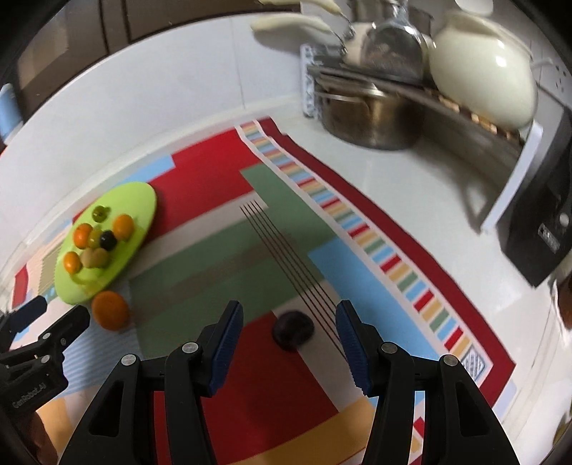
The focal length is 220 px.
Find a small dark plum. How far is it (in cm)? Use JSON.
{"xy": [293, 329], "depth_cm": 14.3}
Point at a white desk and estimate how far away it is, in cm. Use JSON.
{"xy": [411, 185], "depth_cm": 26.3}
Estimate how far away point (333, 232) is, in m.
0.220
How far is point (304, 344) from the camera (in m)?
0.158
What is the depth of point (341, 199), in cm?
25.0
